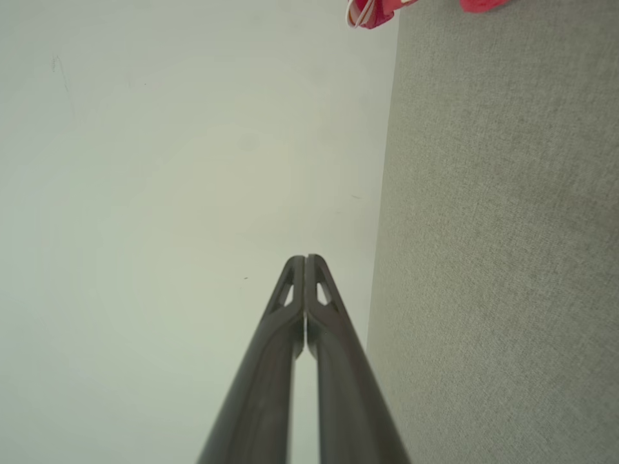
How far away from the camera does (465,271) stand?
9.43 inches

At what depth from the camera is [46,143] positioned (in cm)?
49.4

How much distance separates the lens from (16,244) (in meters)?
0.530

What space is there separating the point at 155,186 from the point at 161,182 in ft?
0.040

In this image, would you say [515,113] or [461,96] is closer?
[515,113]

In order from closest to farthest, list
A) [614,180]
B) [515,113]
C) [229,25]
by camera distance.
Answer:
[614,180] < [515,113] < [229,25]

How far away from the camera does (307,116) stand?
1.712 feet

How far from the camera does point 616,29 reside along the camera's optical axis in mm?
128

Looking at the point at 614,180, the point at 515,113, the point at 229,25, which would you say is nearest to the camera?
the point at 614,180

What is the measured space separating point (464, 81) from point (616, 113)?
0.132 m

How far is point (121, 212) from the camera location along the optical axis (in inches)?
21.02

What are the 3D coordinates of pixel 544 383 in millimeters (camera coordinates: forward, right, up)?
(162, 130, -83)

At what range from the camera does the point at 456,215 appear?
0.825 ft

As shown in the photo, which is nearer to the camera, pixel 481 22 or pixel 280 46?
pixel 481 22

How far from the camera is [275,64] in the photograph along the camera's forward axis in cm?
49.7

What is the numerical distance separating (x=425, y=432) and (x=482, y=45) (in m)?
0.344

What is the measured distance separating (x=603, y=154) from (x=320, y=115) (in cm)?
43.2

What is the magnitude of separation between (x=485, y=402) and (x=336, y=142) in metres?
0.430

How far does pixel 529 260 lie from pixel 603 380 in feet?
0.224

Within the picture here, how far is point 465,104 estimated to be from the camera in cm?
24.1

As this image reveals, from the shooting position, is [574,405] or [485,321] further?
[485,321]

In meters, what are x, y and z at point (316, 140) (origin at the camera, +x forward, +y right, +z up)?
(0.533, 0.013, 0.149)

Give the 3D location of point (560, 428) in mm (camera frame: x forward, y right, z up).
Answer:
(150, 132, -103)
